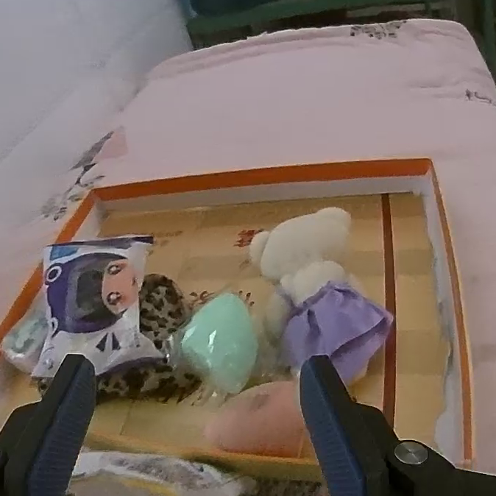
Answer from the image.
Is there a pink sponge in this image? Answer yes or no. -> Yes.
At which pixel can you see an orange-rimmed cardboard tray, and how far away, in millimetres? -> (x=261, y=174), 354 mm
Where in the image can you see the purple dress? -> (x=334, y=327)
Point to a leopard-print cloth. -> (x=162, y=302)
